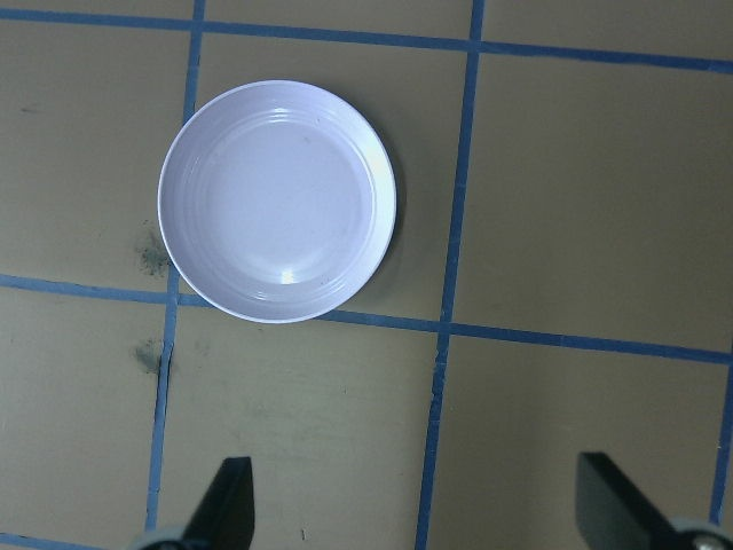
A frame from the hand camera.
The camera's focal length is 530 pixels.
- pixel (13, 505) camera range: 0.481 m
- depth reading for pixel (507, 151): 0.443 m
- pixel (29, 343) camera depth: 0.477 m
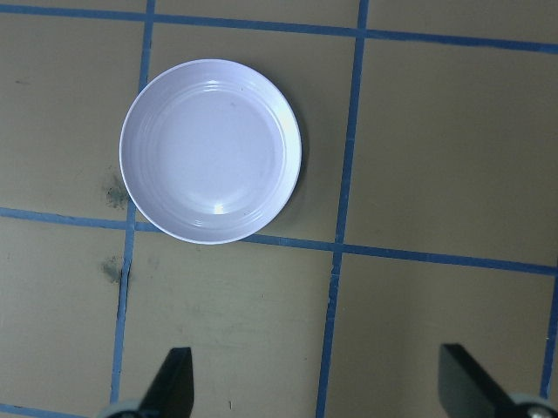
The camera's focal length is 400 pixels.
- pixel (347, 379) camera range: 0.451 m
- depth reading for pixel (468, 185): 0.437 m
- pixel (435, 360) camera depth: 0.444 m
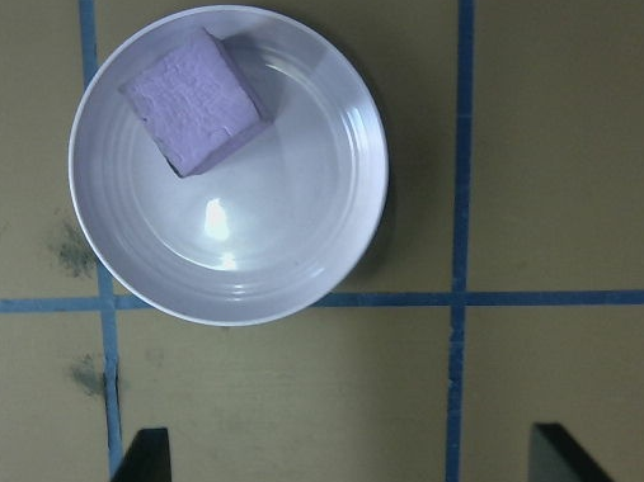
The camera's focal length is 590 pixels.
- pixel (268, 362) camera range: 0.408 m
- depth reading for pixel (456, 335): 0.403 m
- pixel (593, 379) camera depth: 0.407 m
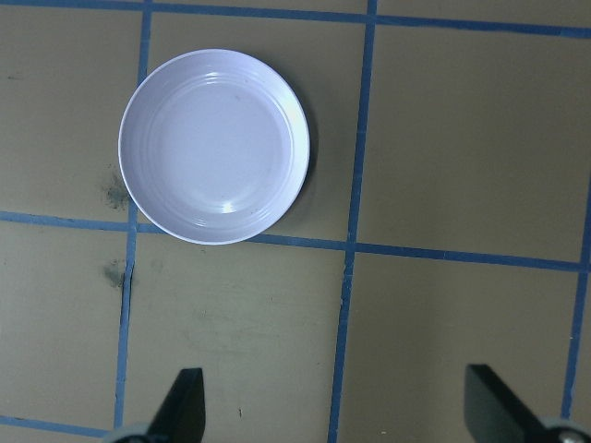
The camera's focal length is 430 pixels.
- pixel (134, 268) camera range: 0.471 m
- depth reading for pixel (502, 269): 0.442 m
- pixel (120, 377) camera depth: 0.477 m
